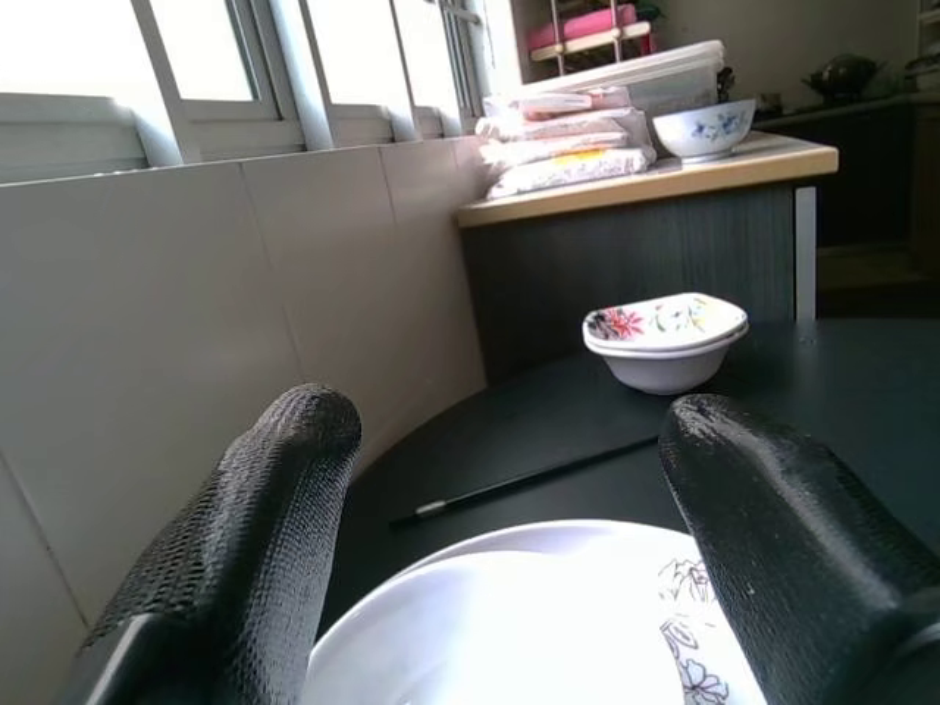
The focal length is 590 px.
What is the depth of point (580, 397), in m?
0.547
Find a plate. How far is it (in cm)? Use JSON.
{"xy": [494, 627], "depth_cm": 25.6}
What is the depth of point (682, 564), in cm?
27.2
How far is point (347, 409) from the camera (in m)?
0.098
